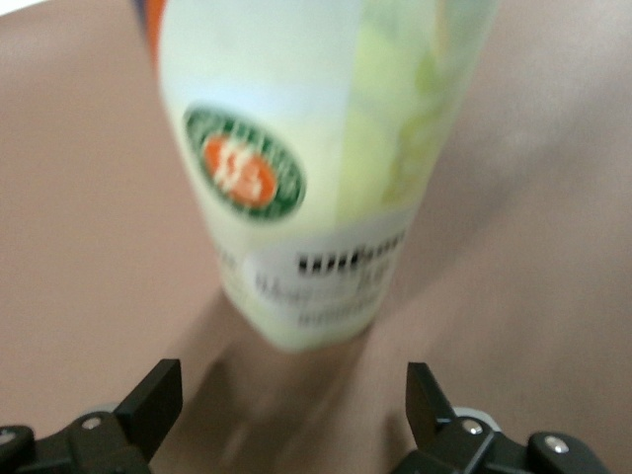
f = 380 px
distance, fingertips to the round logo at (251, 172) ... 0.11 m
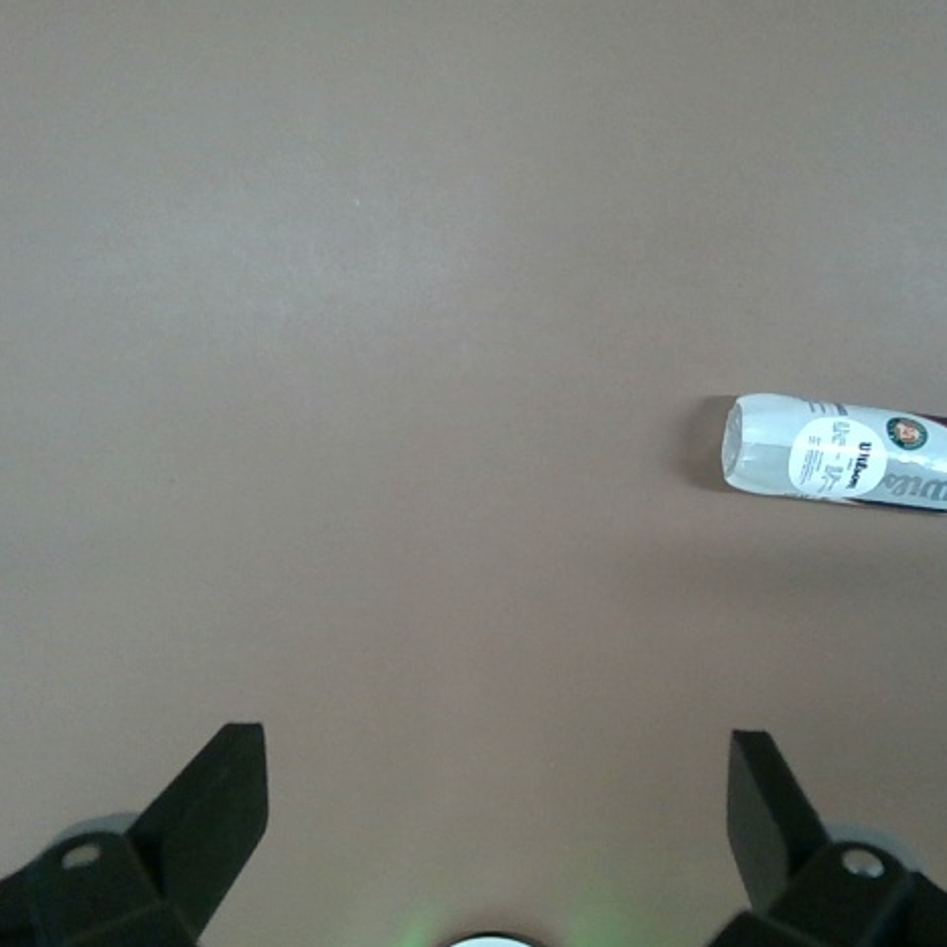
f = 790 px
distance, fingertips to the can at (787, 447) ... 0.44 m
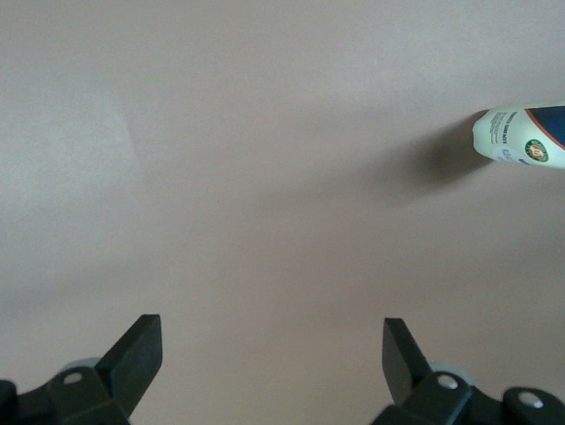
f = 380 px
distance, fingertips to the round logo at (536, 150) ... 0.38 m
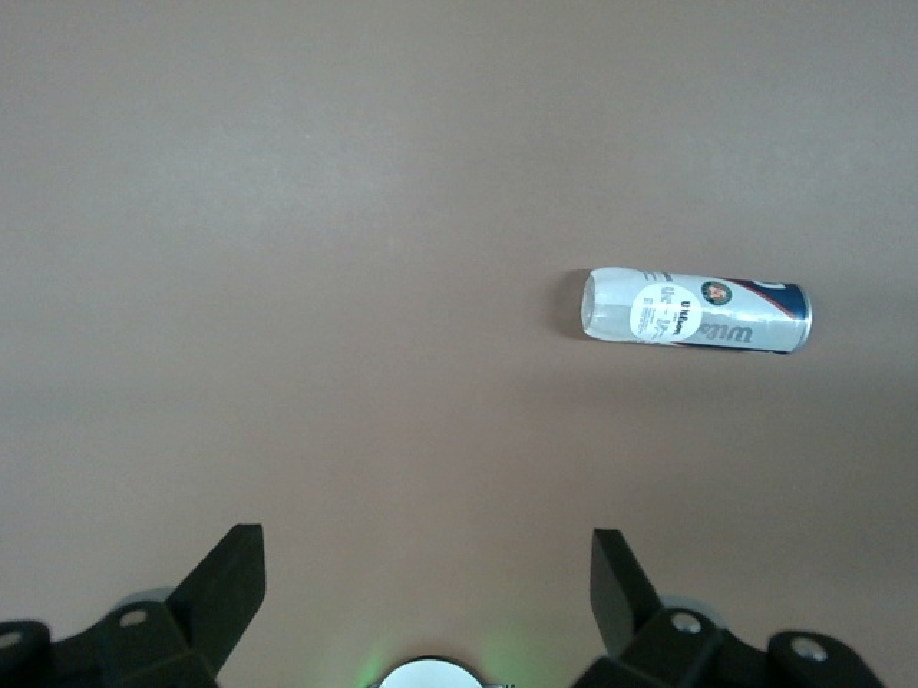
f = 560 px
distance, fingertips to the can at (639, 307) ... 0.43 m
